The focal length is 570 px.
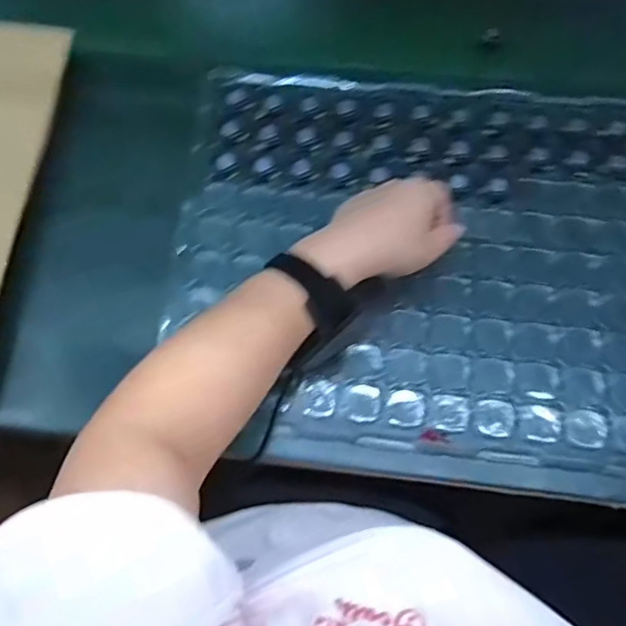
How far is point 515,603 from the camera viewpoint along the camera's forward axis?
31.5cm

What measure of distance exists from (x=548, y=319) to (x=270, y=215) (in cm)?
27.0

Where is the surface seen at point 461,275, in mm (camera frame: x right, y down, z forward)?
(135, -36, 544)

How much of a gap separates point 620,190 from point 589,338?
15.5 cm

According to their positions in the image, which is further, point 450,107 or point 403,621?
point 450,107

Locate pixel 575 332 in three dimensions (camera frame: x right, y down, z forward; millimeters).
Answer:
(231, 17, 535)

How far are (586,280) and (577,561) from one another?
1.911 ft

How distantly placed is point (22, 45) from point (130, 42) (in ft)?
0.62

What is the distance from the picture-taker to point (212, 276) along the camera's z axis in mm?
529

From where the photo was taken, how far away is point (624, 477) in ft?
1.62

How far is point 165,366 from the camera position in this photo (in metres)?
0.35

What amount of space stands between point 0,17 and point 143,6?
24.4 centimetres

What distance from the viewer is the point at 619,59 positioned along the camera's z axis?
110.1cm

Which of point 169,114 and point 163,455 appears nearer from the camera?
point 163,455

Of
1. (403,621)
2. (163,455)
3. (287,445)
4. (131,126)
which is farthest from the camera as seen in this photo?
(131,126)

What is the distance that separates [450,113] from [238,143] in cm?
21.6

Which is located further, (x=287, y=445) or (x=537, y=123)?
(x=537, y=123)

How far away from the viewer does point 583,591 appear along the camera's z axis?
92.7 centimetres

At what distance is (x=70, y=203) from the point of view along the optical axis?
1.727 feet

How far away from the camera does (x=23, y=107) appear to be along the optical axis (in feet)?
3.03

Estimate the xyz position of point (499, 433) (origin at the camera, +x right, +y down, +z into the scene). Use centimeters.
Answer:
(15.4, 10.0, 49.9)

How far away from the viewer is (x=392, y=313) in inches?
20.76

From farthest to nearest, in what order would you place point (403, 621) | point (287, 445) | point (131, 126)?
point (131, 126) > point (287, 445) > point (403, 621)
